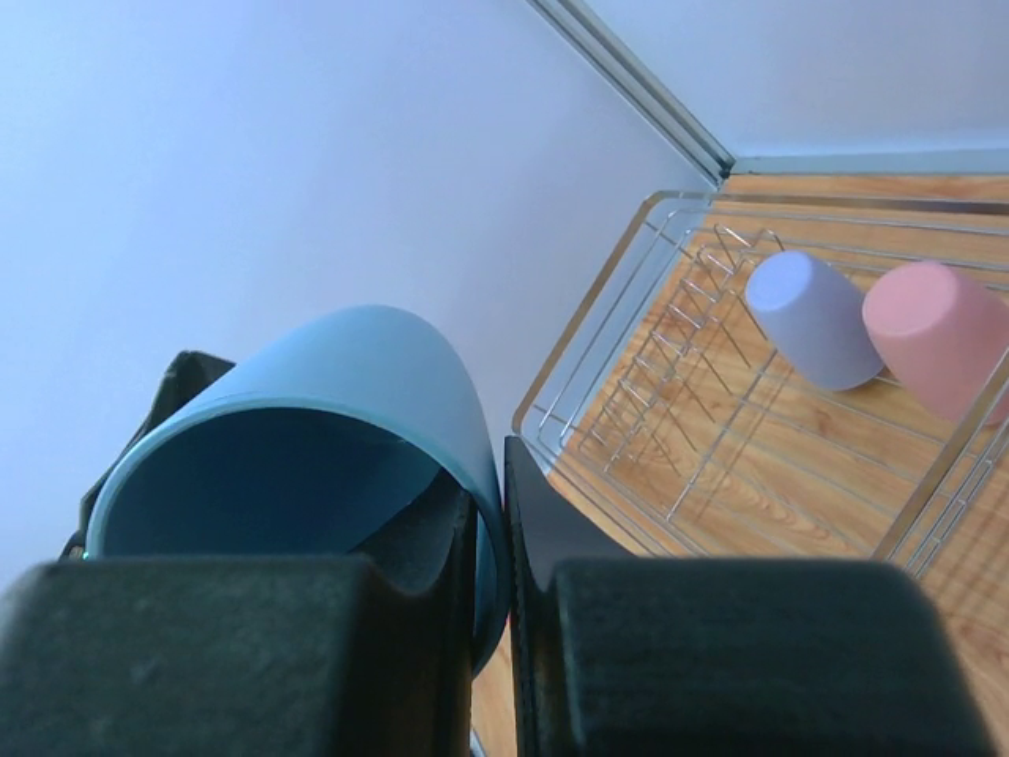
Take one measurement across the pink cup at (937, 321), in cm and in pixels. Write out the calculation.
Real size ≈ 7.1 cm
Edges: (899, 380), (967, 277)
Apparent size = √((967 - 899)² + (380 - 277)²) = 123 px
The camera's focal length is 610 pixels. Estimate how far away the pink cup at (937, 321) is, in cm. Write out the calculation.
Distance = focal length · real size / apparent size = 610 · 7.1 / 123 = 35.2 cm
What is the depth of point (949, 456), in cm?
32.3
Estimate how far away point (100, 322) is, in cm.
60.1
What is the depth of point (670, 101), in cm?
73.4
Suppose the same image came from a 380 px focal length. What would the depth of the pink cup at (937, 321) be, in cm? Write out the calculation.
Distance = focal length · real size / apparent size = 380 · 7.1 / 123 = 21.9 cm
